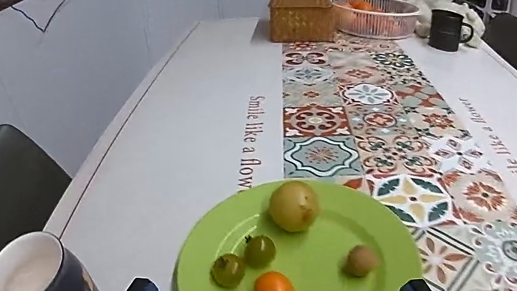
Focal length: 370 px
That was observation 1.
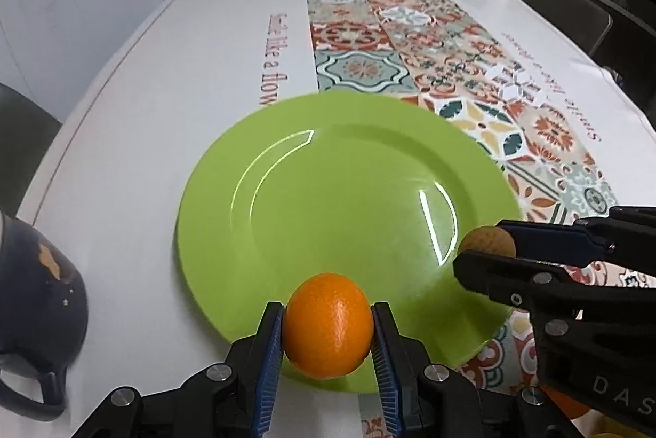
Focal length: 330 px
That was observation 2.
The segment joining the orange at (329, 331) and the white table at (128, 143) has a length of 262 mm.
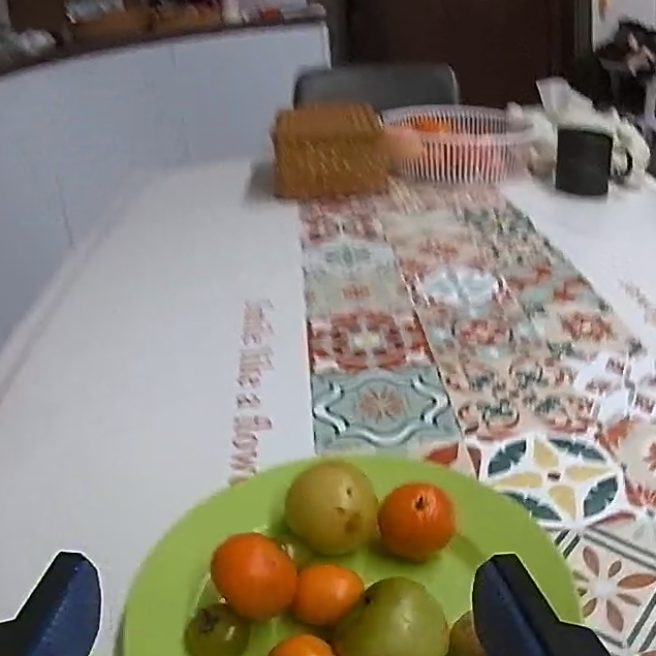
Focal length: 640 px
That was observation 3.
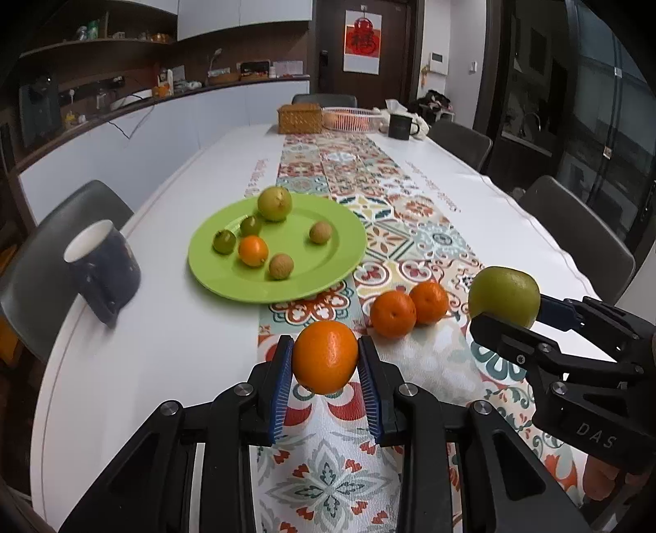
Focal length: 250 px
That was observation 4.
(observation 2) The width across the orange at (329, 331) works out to 30 mm.
